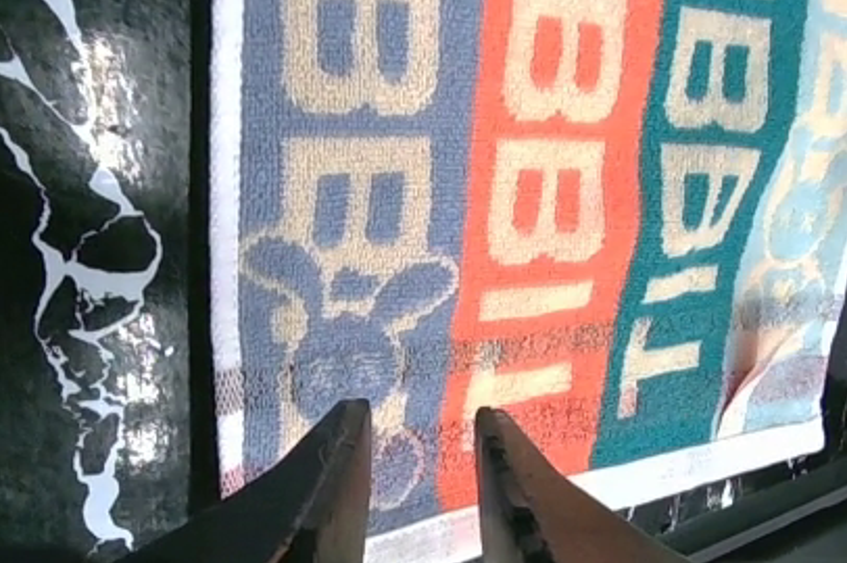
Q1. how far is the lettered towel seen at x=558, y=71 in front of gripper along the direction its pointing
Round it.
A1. About 11 cm along the axis.

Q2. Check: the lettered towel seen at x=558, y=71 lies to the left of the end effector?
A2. no

